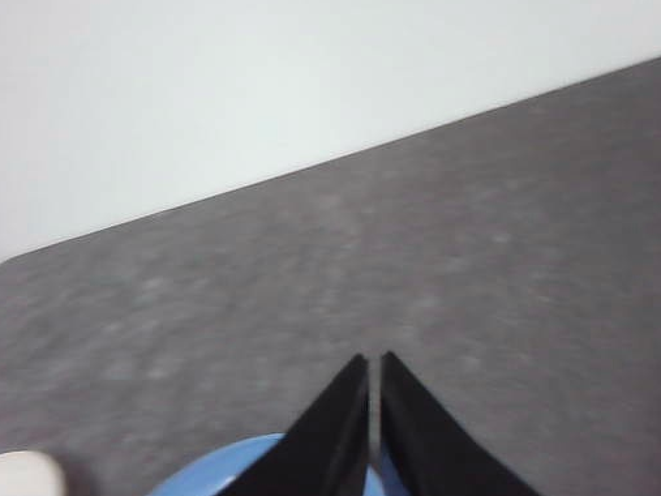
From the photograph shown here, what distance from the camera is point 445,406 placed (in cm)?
37.1

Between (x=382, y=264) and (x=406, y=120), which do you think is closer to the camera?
(x=382, y=264)

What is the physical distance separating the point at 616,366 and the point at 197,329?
0.37 m

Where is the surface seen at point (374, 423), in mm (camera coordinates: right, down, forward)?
(29, 114, 384)

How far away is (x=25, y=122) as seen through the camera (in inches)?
33.28

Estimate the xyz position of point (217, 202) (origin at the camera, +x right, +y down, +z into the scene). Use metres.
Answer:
(-0.156, -0.063, 0.825)

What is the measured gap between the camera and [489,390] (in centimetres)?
36.5

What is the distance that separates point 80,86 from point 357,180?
396 mm

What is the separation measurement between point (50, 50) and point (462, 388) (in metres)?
0.69

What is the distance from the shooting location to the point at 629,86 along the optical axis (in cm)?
60.9

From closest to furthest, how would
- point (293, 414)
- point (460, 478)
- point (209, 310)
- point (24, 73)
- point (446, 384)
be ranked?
point (460, 478) < point (446, 384) < point (293, 414) < point (209, 310) < point (24, 73)

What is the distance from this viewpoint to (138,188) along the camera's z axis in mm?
876

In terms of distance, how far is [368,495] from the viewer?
1.076 ft

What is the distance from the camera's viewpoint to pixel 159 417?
1.591ft

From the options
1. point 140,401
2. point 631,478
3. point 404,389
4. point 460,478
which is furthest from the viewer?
point 140,401

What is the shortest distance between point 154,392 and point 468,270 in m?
0.28

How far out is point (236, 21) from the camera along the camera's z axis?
705 millimetres

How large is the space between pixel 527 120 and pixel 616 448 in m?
0.43

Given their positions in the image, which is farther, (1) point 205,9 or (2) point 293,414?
(1) point 205,9

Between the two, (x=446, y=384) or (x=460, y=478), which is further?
(x=446, y=384)

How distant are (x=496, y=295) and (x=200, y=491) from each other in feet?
0.79

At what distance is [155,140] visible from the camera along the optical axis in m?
0.82

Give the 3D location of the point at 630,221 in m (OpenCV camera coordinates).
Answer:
(0.229, -0.020, 0.437)
